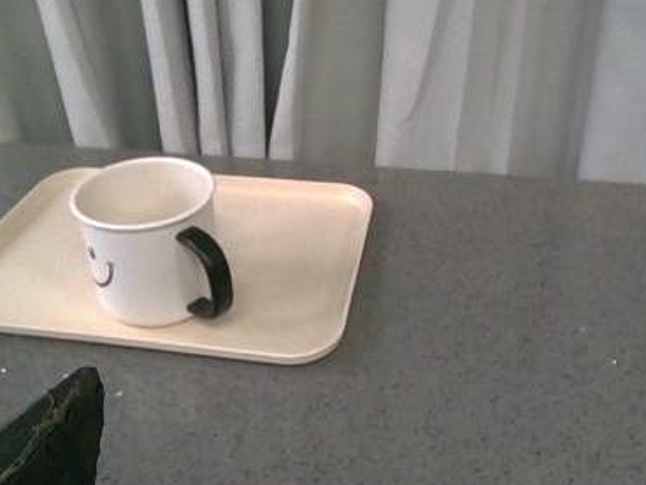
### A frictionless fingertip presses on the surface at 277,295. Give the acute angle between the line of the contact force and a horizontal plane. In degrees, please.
90°.

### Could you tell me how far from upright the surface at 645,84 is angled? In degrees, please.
6°.

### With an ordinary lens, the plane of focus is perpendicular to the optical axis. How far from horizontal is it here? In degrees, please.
57°.

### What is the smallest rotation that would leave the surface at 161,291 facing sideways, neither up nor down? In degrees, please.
4°.

